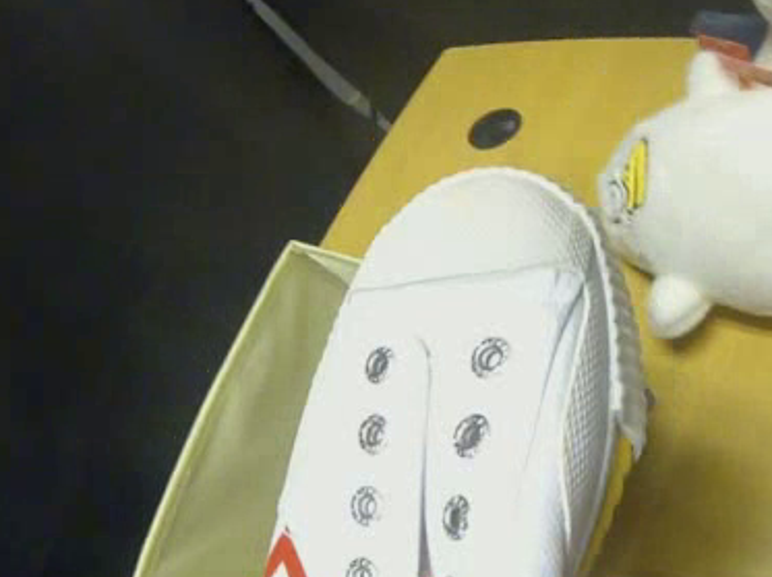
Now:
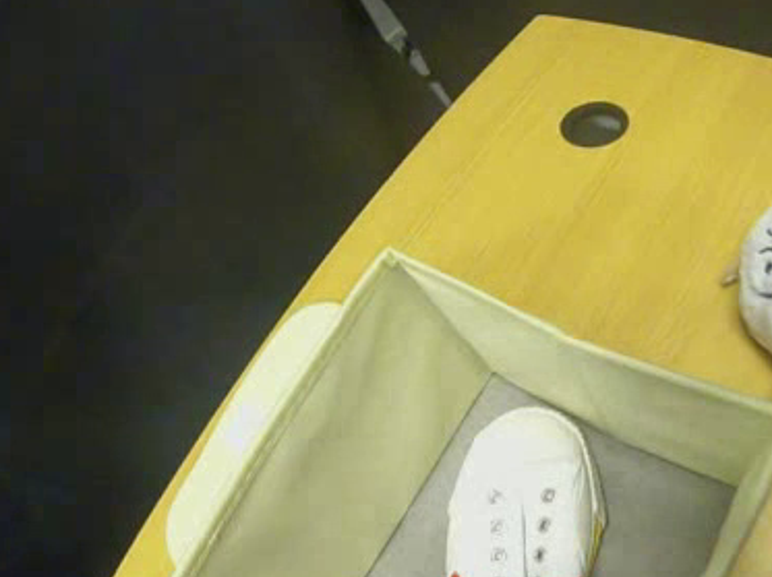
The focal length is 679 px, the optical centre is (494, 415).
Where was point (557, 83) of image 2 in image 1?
[464, 102]
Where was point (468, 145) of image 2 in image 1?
[398, 169]
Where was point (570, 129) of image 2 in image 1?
[475, 137]
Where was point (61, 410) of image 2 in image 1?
[111, 463]
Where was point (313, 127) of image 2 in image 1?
[289, 184]
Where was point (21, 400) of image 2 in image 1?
[74, 457]
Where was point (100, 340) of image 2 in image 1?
[136, 396]
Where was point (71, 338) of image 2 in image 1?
[110, 397]
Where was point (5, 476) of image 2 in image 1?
[69, 529]
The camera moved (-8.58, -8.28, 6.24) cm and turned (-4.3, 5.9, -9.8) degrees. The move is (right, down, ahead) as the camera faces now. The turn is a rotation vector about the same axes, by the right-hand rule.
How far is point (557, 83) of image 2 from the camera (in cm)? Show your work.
Match in image 1: (464, 102)
Lens distortion: too large to triangulate
Estimated depth: about 53.6 cm
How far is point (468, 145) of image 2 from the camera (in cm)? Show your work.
Match in image 1: (398, 169)
Lens distortion: too large to triangulate
Estimated depth: about 53.7 cm
